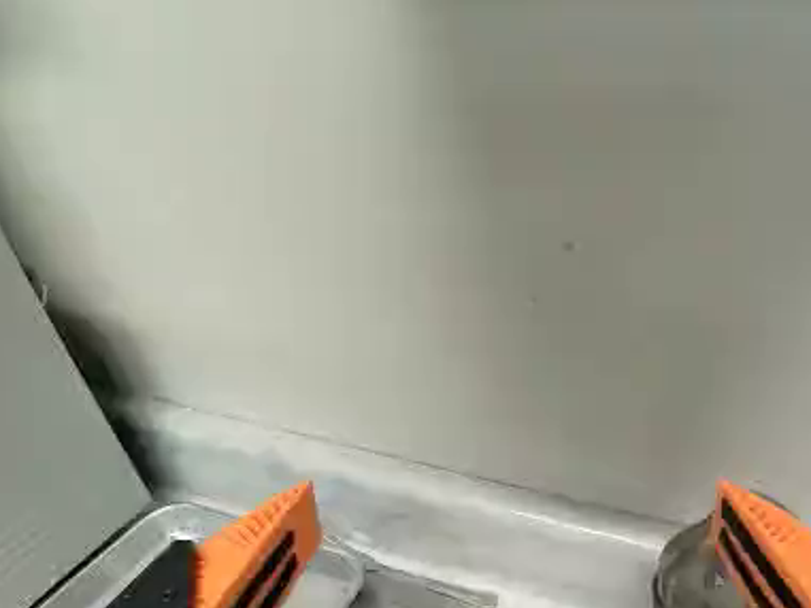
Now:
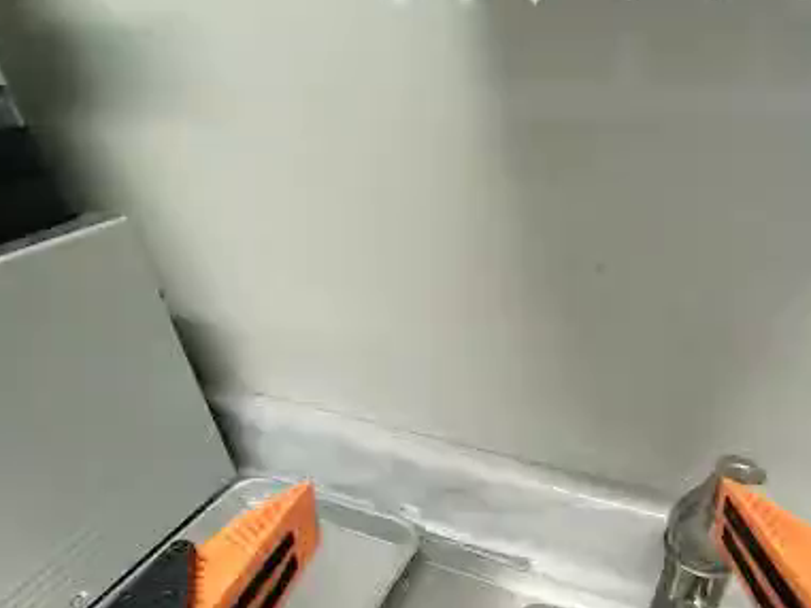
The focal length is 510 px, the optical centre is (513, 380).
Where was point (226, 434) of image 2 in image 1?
[134, 452]
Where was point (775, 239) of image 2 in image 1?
[790, 203]
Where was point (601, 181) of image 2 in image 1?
[566, 132]
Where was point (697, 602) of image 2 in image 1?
out of view
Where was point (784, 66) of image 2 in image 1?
out of view
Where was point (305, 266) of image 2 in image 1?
[215, 252]
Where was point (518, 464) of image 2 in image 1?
[480, 484]
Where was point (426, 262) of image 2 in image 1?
[357, 243]
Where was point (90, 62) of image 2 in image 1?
out of view
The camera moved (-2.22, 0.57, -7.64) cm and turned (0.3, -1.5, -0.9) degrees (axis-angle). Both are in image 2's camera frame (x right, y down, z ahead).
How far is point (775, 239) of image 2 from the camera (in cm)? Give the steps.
In image 1: (790, 203)
Lens distortion: small
Without the rotation = (790, 203) rotated by (-0.3, 1.5, 0.9) degrees = (810, 208)
Shift in x = 810 - 775 = 35 px
Pixels from centre = 810 - 513 = 297 px
Depth = (focal length · move right - pixels from centre · move ahead) / shift = (510 · (-2.22) - 297 · (-7.64)) / 35 = (-1132.2 - (-2269.08)) / 35 = 1136.88 / 35 = 32.5 cm
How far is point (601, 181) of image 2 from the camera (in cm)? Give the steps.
In image 1: (566, 132)
Lens distortion: small
Without the rotation = (566, 132) rotated by (-0.3, 1.5, 0.9) degrees = (583, 135)
Shift in y = 135 - 181 = -46 px
Pixels from centre = 135 - 380 = -245 px
Depth = (focal length · move down - pixels from centre · move ahead) / shift = (510 · 0.57 - (-245) · (-7.64)) / (-46) = (290.7 - 1871.8) / (-46) = -1581.1 / (-46) = 34.4 cm
